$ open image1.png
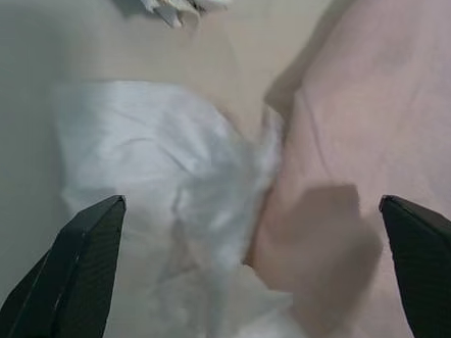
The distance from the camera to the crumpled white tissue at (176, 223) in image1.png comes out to 11 cm.
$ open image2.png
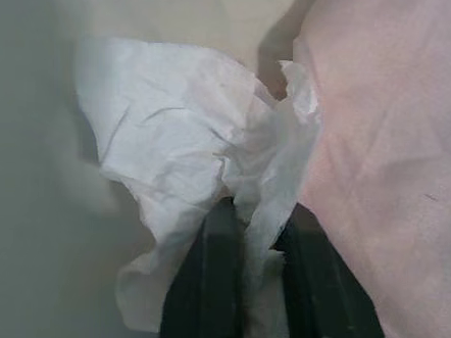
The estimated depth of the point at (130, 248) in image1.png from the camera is 11 cm.
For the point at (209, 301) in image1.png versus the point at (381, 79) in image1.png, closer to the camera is the point at (209, 301) in image1.png.
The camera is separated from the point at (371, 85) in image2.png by 11 cm.
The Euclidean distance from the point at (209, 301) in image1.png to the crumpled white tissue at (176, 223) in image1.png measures 2 cm.
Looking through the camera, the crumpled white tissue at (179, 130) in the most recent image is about 10 cm away.
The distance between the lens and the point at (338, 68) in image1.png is 14 cm.
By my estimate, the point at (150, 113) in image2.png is 9 cm from the camera.
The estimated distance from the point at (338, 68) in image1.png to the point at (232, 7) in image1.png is 4 cm.
